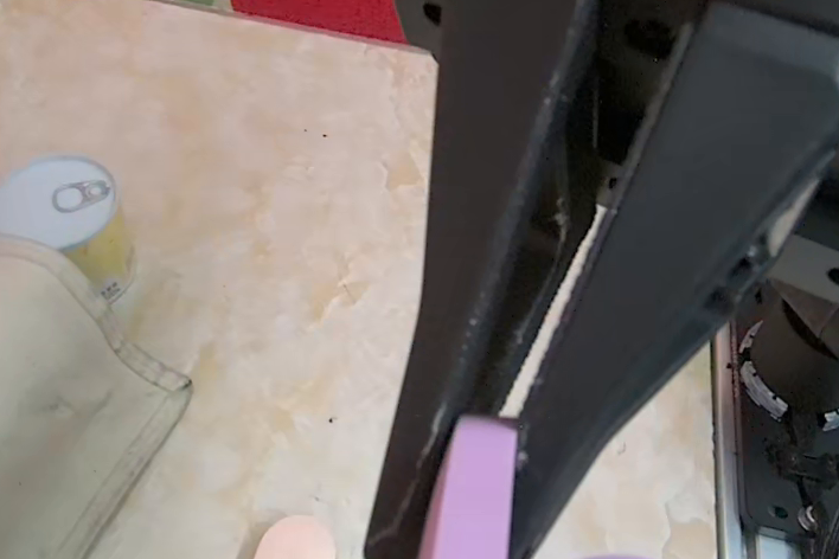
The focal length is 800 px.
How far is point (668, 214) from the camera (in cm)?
9.6
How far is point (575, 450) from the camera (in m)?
0.097
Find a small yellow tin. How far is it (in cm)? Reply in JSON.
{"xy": [76, 236], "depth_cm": 46.5}
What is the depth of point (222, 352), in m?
0.493
